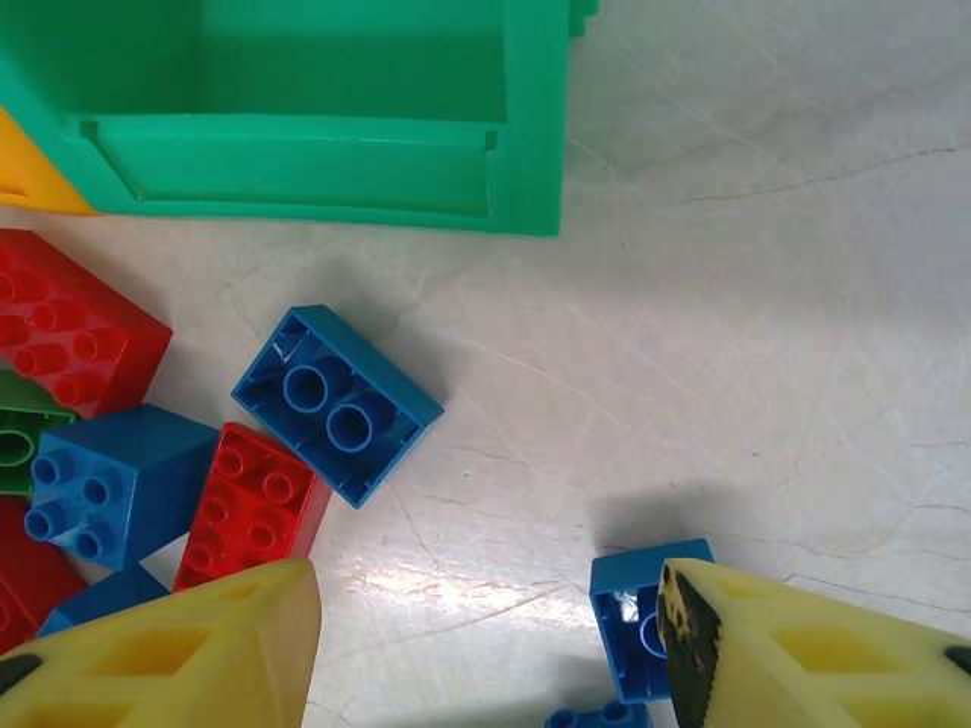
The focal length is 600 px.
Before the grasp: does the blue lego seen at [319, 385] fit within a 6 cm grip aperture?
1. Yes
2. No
1.
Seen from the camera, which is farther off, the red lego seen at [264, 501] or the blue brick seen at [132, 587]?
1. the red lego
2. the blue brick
2.
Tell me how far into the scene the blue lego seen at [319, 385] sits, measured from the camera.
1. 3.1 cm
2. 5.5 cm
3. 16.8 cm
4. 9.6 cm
3.
